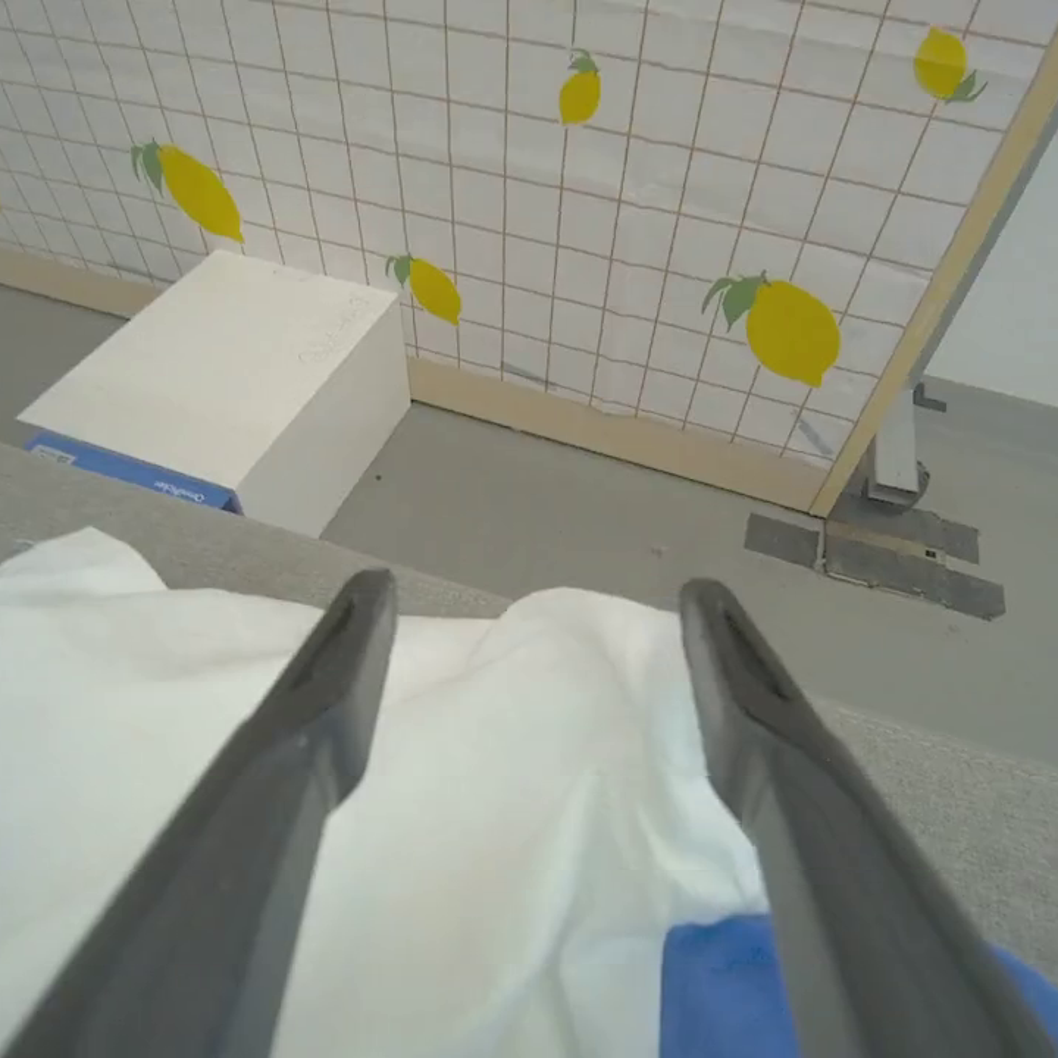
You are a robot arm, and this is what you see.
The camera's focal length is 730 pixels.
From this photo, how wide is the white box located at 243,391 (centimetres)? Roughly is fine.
27 centimetres

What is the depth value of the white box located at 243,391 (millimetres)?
634 millimetres

